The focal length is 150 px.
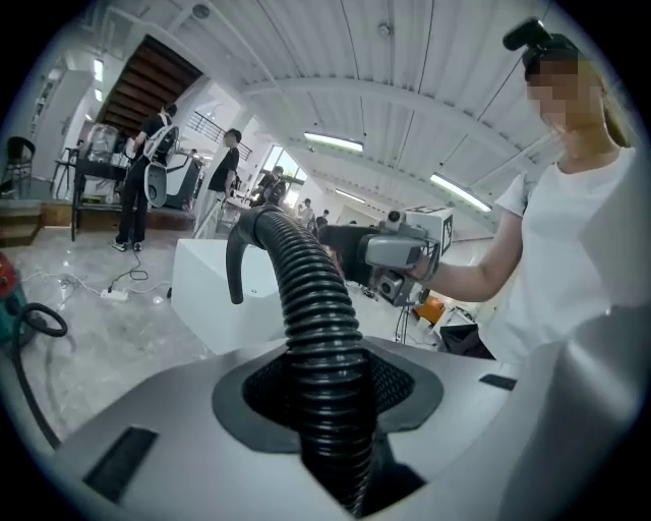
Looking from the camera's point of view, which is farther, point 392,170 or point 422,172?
point 392,170

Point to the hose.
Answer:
(320,335)

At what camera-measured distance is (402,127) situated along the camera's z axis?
1662 millimetres

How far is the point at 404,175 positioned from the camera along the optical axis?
2.85 meters

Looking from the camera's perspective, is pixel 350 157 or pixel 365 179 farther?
pixel 365 179

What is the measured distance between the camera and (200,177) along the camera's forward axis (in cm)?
241.2

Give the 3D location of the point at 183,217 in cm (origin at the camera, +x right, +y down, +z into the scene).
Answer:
(-256.9, -85.0, 218.3)

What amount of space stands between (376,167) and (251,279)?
3.44 metres

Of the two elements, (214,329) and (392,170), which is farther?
(392,170)

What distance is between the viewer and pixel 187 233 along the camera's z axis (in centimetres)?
224.6

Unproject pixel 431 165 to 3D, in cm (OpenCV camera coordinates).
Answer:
(189.0, -173.0, 211.5)

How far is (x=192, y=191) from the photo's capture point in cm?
233.5

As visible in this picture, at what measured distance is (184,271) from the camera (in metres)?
0.80

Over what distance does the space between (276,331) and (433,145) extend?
3139 mm

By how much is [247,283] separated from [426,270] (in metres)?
0.82

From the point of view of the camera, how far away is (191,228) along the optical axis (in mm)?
2426

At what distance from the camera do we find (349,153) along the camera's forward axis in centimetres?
301.5

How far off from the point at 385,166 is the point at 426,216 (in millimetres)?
3621
